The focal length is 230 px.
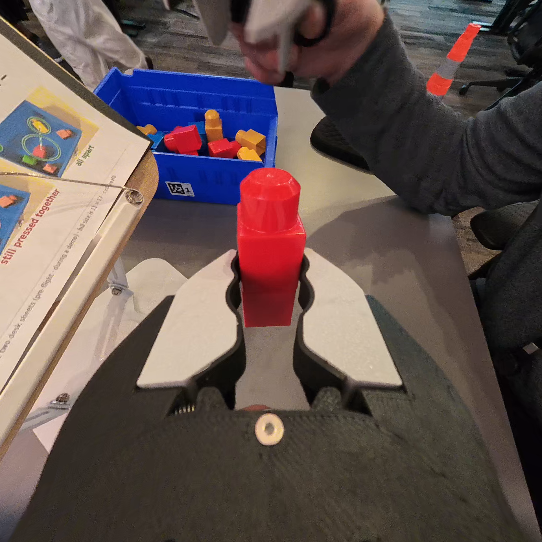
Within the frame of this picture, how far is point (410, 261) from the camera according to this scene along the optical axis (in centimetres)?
37.1

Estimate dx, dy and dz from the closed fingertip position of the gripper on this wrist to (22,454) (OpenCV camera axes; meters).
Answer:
(-0.261, 0.203, 0.096)

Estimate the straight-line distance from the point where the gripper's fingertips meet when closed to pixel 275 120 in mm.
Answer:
403

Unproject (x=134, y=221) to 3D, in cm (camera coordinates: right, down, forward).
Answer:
(-10.5, -3.8, 17.5)

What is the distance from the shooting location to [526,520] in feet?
0.77

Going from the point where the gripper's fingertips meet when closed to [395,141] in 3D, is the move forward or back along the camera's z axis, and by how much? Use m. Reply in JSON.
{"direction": "forward", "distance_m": 0.170}

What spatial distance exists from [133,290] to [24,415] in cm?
21.6

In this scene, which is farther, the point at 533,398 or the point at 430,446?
the point at 533,398

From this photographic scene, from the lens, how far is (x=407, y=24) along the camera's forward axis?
8.960 ft

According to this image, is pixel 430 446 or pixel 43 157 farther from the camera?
pixel 43 157

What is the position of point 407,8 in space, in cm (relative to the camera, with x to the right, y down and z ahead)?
(178.3, -343.5, 297.0)

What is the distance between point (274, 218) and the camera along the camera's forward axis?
0.320 feet

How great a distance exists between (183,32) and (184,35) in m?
0.09

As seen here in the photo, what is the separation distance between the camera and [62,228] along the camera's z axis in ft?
0.48

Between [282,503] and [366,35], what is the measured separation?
340 mm

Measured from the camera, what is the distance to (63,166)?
0.517 ft

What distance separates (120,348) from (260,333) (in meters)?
0.25

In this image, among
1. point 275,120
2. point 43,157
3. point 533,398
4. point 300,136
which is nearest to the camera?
point 43,157

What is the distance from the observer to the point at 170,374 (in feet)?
0.21

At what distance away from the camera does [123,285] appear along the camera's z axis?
298mm

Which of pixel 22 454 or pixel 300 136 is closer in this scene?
pixel 22 454

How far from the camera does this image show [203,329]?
7.7 cm

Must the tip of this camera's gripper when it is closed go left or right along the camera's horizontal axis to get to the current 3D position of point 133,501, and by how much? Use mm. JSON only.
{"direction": "left", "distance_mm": 24}

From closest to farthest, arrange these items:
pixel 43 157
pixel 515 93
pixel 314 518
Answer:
pixel 314 518
pixel 43 157
pixel 515 93

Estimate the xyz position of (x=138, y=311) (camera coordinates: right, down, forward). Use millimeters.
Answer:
(-179, 55, 307)

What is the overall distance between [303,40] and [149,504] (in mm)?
263

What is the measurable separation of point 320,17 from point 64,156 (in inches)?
8.01
